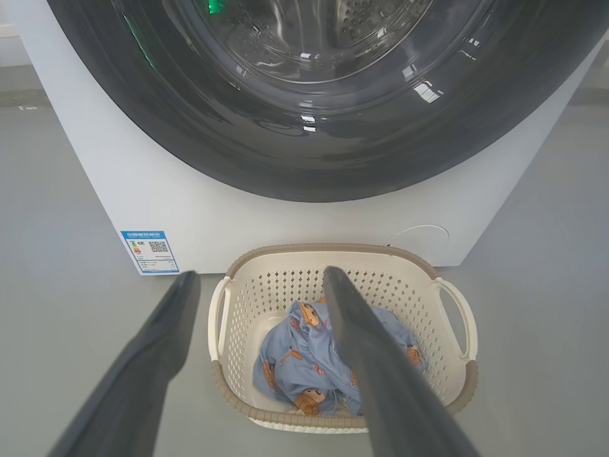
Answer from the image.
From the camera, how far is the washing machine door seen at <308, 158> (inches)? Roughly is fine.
14 inches
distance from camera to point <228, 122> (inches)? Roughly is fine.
13 inches
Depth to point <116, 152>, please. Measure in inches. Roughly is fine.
14 inches
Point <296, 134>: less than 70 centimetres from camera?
Yes
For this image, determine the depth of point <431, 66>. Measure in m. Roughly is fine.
0.32 metres
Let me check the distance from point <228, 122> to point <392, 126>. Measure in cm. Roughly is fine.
18 centimetres
